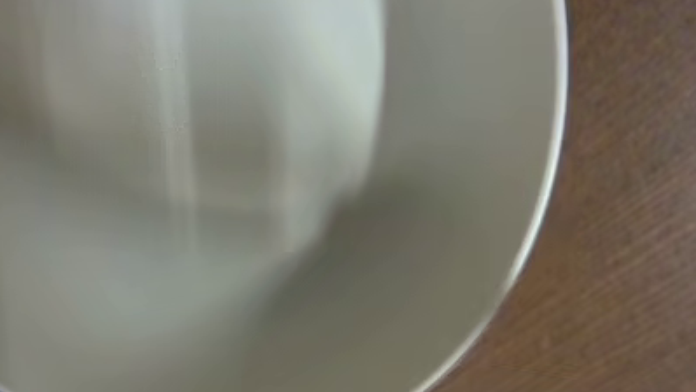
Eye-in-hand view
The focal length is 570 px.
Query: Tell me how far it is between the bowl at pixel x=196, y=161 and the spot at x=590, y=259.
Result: 4.9 in.
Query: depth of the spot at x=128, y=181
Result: 7.6 in.
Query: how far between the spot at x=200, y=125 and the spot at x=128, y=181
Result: 1.4 in.
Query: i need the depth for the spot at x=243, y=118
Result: 7.0 in.
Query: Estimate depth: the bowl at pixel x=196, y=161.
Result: 7.3 in.
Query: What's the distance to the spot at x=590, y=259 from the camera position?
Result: 6.5 in.
